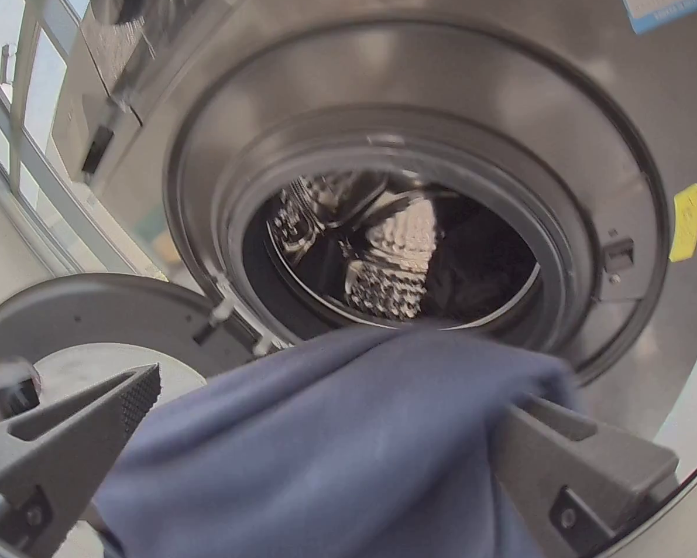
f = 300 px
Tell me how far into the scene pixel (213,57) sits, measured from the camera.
14.0 cm
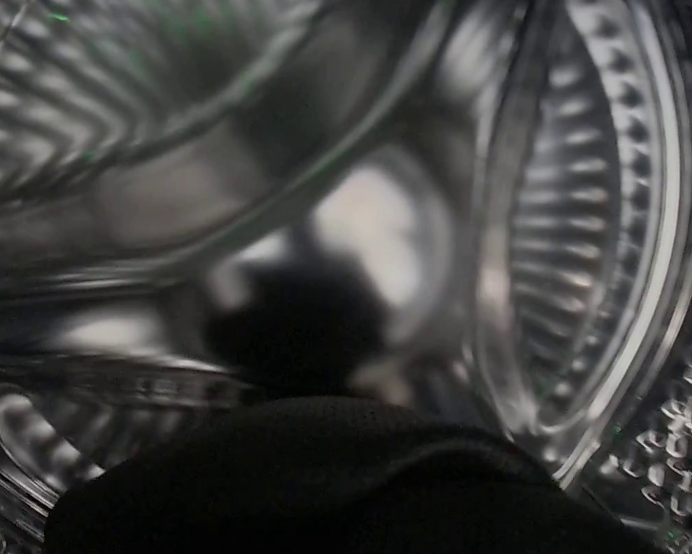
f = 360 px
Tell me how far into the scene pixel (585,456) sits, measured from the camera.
22.4 cm
